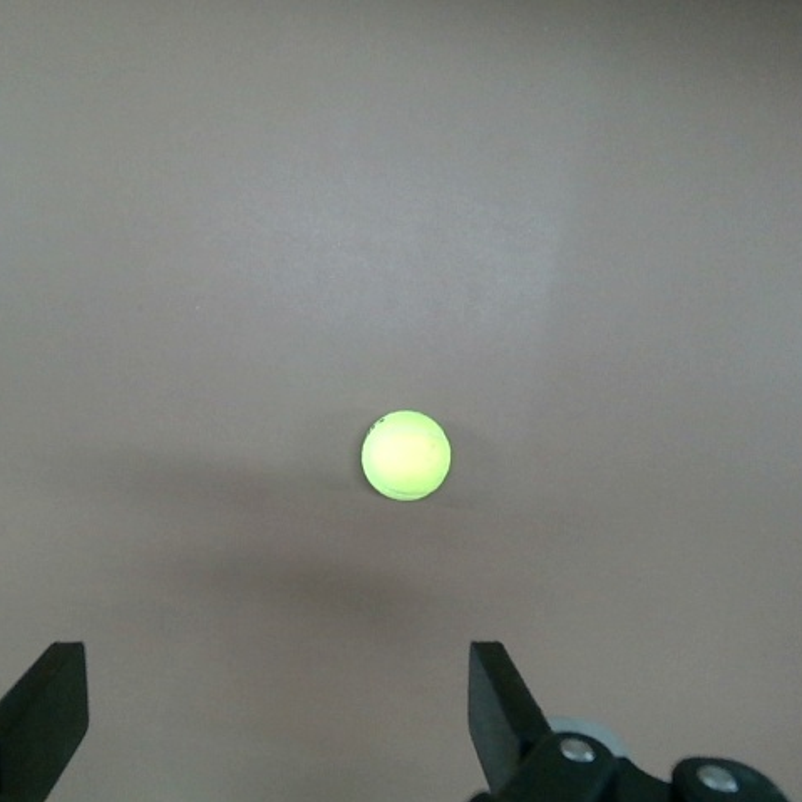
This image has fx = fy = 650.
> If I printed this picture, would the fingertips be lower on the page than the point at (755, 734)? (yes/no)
no
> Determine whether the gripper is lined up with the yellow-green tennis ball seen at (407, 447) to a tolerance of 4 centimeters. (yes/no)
no
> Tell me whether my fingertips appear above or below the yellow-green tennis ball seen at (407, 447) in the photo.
below
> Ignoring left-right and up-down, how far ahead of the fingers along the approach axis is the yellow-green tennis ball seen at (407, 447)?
30.3 centimeters
